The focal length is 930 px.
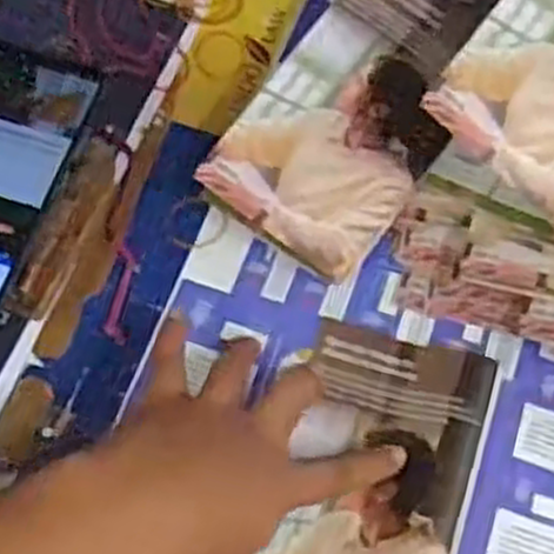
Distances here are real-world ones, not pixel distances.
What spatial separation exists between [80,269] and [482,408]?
0.765 feet

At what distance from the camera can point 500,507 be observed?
0.47 meters

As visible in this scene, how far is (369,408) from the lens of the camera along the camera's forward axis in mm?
490

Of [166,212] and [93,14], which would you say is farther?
[93,14]

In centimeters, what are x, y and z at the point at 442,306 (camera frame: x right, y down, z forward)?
(9.2, 1.6, 51.0)

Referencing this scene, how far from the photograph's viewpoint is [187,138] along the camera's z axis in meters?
0.56

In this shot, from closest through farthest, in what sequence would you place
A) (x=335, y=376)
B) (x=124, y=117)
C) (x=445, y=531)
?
(x=445, y=531) → (x=335, y=376) → (x=124, y=117)

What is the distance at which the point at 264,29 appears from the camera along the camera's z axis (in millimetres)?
593

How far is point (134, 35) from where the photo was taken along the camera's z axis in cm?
59.0

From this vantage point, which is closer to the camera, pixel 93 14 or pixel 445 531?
pixel 445 531

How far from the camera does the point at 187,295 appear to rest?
1.697 ft

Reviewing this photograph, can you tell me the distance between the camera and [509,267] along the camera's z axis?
487 mm

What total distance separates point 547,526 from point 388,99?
247 millimetres

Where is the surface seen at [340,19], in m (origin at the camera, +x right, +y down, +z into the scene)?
(0.037, -0.148, 0.537)

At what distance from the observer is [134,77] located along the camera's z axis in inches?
22.81

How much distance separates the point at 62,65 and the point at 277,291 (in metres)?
0.20

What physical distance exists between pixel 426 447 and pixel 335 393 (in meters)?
0.06

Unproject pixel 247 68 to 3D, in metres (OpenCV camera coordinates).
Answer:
(-0.018, -0.130, 0.583)

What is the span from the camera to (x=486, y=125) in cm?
46.2

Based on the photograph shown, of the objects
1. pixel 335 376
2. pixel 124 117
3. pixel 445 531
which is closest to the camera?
pixel 445 531

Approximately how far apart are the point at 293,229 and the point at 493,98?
12.6 centimetres

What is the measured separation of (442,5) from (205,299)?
218mm

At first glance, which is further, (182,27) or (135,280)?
(182,27)
